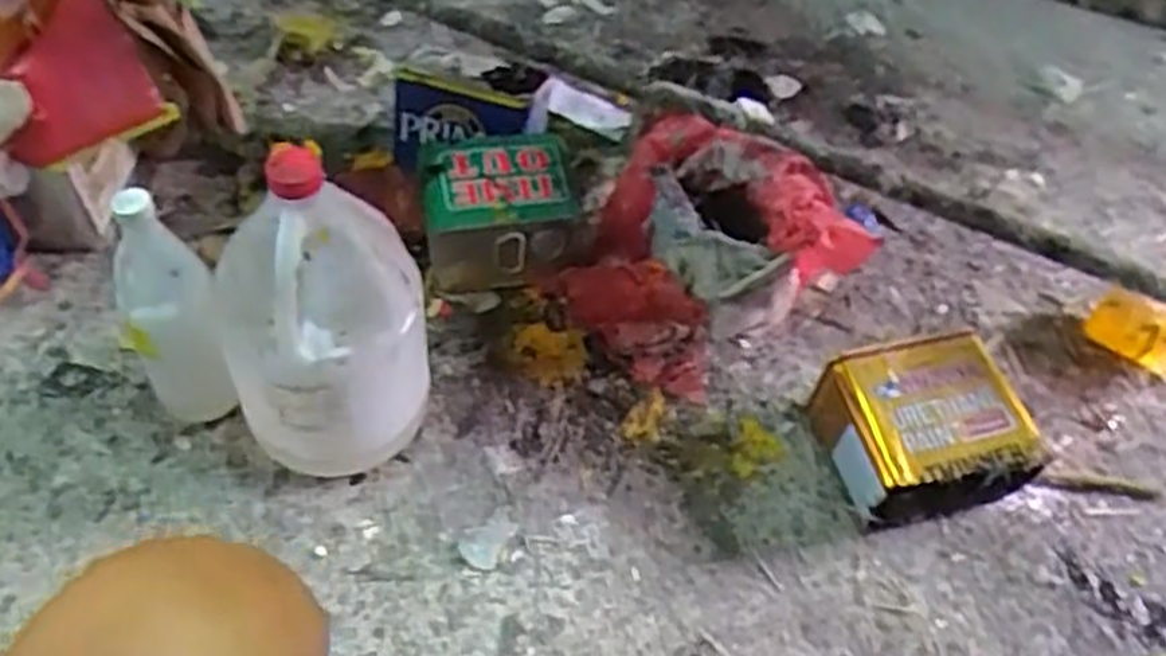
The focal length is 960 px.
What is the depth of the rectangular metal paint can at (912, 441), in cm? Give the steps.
Edge pixels: (834, 469), (1010, 381)
True span ≈ 19.1 cm
Span in the image = √((1010 − 834)² + (469 − 381)²) = 197 px
Distance from the camera = focal length × true span ÷ span in the image = 960 × 19.1 ÷ 197 = 93.1 cm
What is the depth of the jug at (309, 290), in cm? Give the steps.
Edge pixels: (306, 145), (334, 477)
True span ≈ 27.7 cm
Span in the image = √((334 − 306)² + (477 − 145)²) = 333 px
Distance from the camera = focal length × true span ÷ span in the image = 960 × 27.7 ÷ 333 = 79.9 cm
